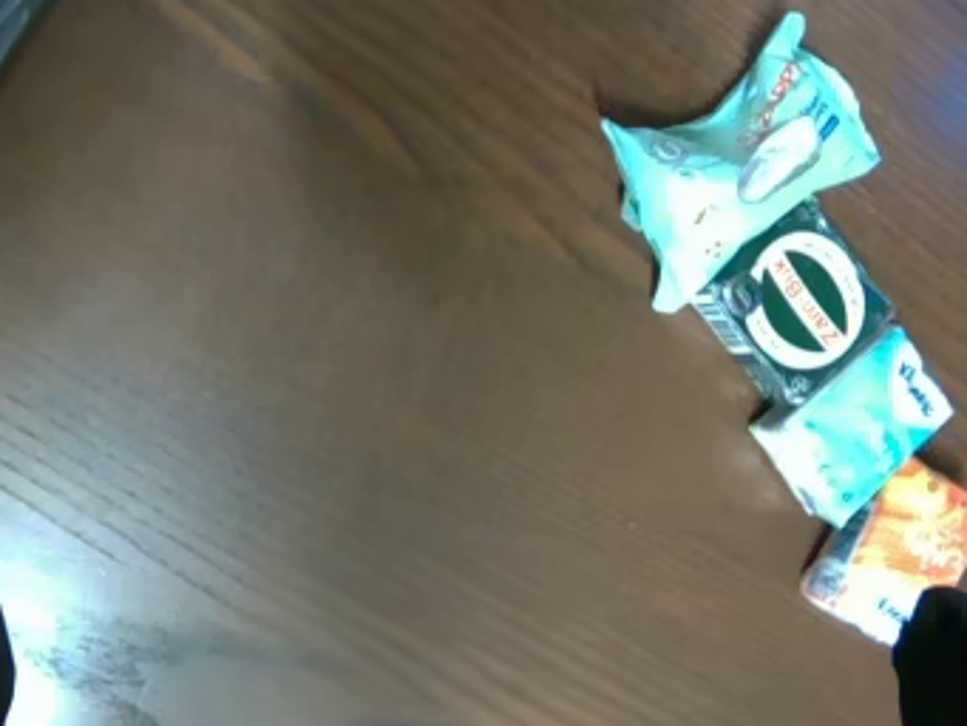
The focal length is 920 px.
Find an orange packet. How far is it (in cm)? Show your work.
Location: (903, 551)
Edges: (834, 614), (965, 492)
Size in the image = √((965 - 834)² + (614 - 492)²) = 179 px
Actual size ≈ 7.6 cm
Depth = focal length · actual size / size in the image = 920 · 7.6 / 179 = 39.1 cm
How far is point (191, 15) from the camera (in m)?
0.341
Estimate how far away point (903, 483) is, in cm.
38.4
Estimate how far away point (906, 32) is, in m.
0.415
